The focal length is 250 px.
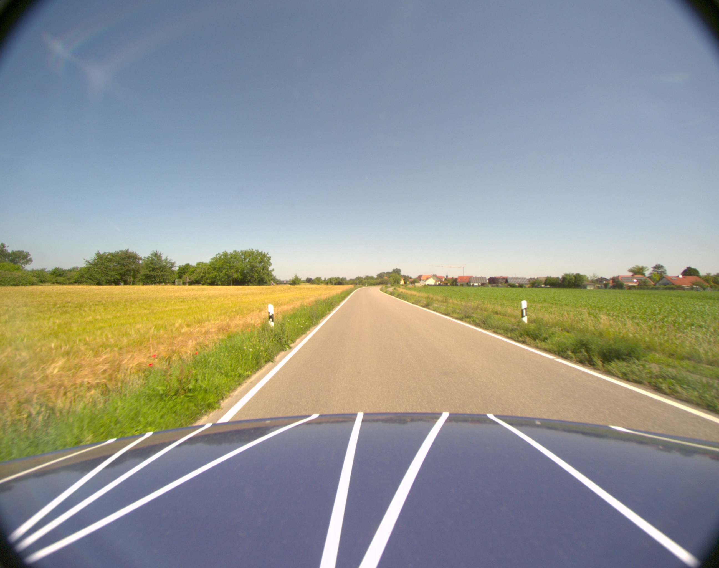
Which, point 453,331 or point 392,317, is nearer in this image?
point 453,331

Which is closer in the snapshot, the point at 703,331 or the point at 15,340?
the point at 15,340

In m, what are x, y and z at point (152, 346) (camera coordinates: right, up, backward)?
(-5.15, -1.48, -6.26)

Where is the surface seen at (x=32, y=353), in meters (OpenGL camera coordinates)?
(-7.62, -1.55, -5.85)

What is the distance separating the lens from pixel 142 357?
5.18m

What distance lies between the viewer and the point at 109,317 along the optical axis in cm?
1203

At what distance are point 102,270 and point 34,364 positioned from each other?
231ft

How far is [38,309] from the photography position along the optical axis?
47.0 feet

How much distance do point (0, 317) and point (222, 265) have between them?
57161 mm

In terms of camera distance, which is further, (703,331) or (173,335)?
(703,331)

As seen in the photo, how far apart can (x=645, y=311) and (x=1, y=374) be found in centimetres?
3302

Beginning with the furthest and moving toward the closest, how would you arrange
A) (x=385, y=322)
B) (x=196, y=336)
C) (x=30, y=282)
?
1. (x=30, y=282)
2. (x=385, y=322)
3. (x=196, y=336)

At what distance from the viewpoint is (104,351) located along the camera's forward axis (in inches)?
217

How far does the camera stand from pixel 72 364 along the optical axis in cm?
472

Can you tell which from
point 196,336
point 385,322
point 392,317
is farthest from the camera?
point 392,317

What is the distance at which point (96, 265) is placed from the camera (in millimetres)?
56752

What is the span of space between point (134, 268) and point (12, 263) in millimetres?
25339

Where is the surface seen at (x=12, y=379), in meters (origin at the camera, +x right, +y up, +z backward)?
(-5.48, -1.45, -3.97)

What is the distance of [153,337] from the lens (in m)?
7.35

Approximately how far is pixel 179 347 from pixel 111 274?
7358 centimetres

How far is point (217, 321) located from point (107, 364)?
5606 millimetres

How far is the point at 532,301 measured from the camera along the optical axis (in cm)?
3568

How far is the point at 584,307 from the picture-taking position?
25072 millimetres
